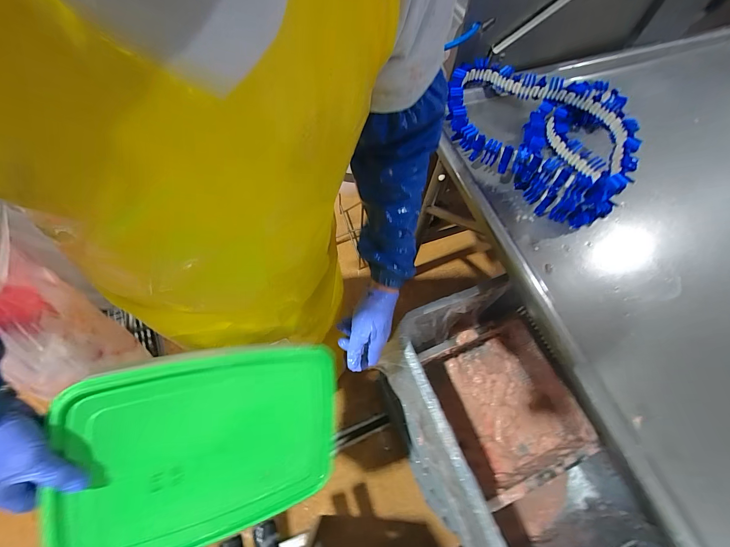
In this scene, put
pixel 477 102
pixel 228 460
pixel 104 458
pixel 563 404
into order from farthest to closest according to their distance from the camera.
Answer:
pixel 477 102, pixel 563 404, pixel 228 460, pixel 104 458

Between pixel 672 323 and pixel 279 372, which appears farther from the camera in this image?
pixel 672 323

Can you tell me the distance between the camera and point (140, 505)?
1.348 ft

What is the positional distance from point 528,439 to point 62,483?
2.857ft

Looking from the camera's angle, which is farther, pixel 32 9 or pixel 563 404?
pixel 563 404

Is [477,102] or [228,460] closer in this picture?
[228,460]

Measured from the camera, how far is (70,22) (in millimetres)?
139

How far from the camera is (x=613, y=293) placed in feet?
2.091

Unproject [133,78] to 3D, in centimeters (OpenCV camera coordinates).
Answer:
(-11.6, -9.8, 16.4)

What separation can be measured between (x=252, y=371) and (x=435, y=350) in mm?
424

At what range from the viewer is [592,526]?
0.651 meters

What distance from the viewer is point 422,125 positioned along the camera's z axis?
0.405 m

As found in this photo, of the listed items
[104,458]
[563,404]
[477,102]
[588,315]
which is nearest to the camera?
[104,458]

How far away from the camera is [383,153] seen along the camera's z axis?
1.522 feet

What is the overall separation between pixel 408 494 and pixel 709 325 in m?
0.992

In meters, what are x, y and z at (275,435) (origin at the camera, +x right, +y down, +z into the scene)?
(-0.138, 0.251, 0.508)

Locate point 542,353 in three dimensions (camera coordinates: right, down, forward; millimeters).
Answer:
(416, 187, 767)

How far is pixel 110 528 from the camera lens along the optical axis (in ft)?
1.286

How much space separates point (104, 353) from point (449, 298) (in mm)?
1097

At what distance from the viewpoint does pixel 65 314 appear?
3.078 ft

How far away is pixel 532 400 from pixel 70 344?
1298 millimetres

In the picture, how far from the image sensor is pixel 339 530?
1.195m

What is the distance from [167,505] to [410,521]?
101.8 cm
